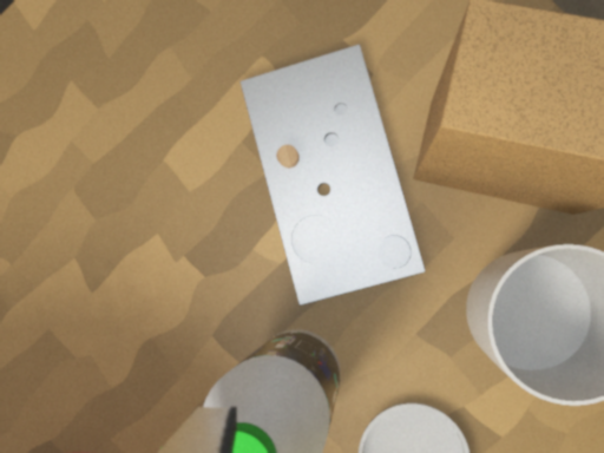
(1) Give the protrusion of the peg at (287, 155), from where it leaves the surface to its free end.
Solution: 1.1 cm
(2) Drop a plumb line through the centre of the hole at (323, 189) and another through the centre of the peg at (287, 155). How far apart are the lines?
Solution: 3.4 cm
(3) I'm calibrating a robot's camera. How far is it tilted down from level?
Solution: 82°
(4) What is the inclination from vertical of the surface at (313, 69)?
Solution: 90°
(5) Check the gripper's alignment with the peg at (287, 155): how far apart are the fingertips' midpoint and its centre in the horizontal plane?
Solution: 12.8 cm
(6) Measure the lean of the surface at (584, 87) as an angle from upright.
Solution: 90°
